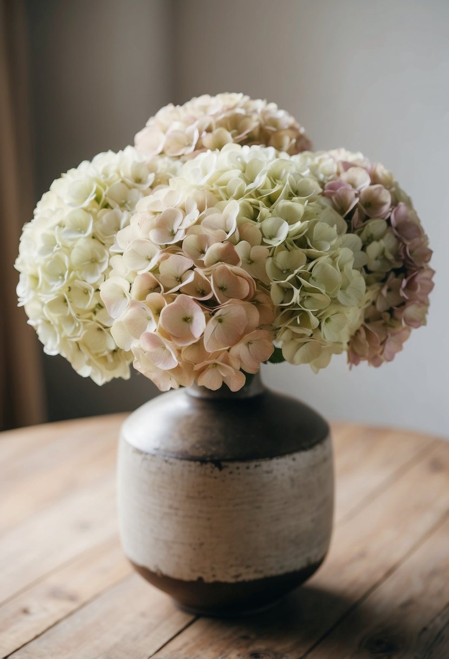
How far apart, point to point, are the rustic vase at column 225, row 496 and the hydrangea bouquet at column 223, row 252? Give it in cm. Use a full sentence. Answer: The Euclidean distance from the rustic vase at column 225, row 496 to the hydrangea bouquet at column 223, row 252 measures 20.0 centimeters.
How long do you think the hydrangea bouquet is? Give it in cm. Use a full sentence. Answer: In real life, the hydrangea bouquet is about 29.2 centimeters long.
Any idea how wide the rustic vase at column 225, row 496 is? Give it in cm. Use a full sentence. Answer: Side to side, the width of the rustic vase at column 225, row 496 is about 16.2 centimeters.
